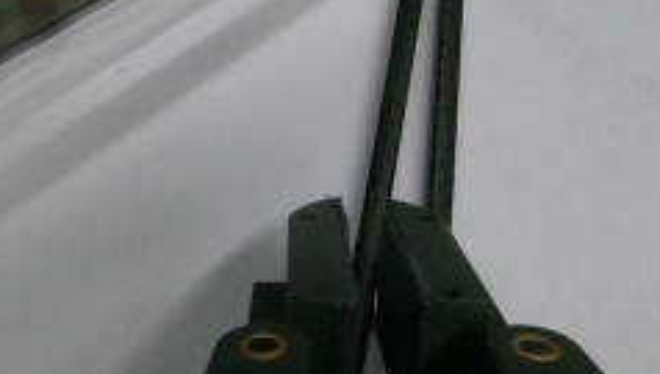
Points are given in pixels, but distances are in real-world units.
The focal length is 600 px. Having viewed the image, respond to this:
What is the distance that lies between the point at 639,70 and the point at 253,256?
0.362ft

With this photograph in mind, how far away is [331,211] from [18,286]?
2.29 inches

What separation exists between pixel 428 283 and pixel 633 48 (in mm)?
117

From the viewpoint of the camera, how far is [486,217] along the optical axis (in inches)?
5.01

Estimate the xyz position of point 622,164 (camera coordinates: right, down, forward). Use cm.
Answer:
(6.7, -0.5, 14.0)

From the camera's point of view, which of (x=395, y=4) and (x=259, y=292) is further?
(x=395, y=4)

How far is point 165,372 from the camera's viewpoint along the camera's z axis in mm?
102

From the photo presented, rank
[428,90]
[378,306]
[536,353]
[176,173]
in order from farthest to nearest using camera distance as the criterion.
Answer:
[428,90], [176,173], [378,306], [536,353]

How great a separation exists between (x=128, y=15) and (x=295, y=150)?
2.06 inches

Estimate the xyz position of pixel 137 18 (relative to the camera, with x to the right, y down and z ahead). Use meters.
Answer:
(-0.045, -0.039, 0.140)

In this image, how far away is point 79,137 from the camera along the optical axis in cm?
12.2

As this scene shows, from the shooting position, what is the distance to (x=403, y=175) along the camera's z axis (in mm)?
129

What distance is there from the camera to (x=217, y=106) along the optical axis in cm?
13.1

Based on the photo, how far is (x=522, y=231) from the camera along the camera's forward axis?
5.00 inches

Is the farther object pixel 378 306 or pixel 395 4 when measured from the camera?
pixel 395 4

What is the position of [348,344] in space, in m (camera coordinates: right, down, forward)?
(0.002, 0.020, 0.075)

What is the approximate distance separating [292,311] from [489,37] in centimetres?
10.5

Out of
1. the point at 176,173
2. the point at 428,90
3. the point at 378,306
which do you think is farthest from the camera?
the point at 428,90

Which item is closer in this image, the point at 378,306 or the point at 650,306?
the point at 378,306

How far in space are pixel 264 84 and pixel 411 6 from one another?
0.143 ft

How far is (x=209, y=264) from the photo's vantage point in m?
0.113

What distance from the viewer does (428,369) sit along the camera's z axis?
75mm

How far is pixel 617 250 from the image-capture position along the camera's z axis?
0.421 ft
